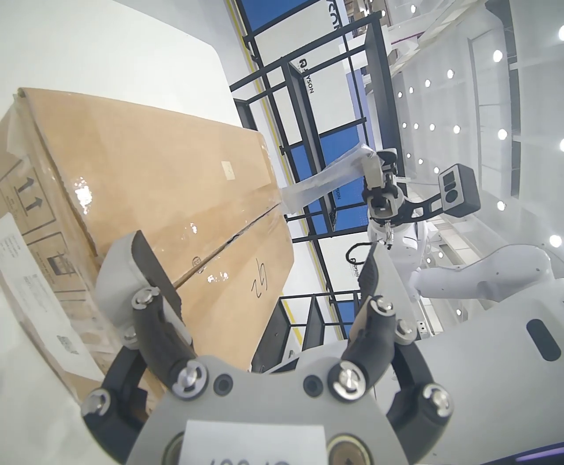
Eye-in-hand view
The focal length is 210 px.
Q: What distance separates point (219,314) from point (406,381), in centimeters? Answer in JSON.
A: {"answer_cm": 14.1}
Q: What distance separates point (150,458) from point (391,436), in centimeters? Answer in JSON.
A: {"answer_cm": 5.7}
Q: What distance separates point (80,201) from point (53,250), in centimeters? Answer in JSON.
A: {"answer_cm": 3.2}
Q: What depth does the camera see point (376,135) at, in centimeters? Answer in JSON.
A: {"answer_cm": 274.0}
